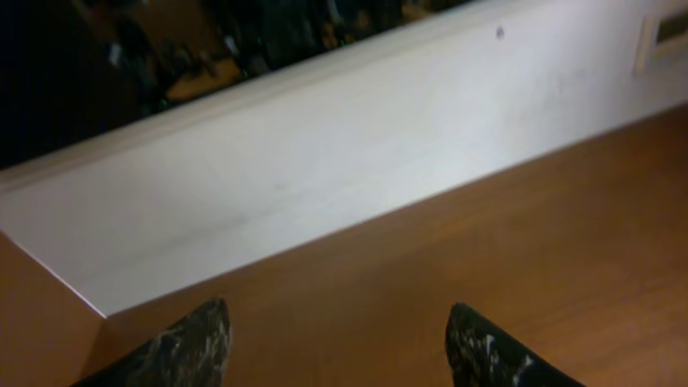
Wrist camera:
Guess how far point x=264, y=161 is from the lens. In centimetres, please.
72.8 cm.
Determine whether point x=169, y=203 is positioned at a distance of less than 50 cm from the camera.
No.
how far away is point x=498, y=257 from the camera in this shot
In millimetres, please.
669 mm.
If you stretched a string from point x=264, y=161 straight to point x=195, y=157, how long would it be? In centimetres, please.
13.6 cm.
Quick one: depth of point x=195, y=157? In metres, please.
0.690 m.
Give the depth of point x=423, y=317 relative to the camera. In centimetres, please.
60.9 cm.
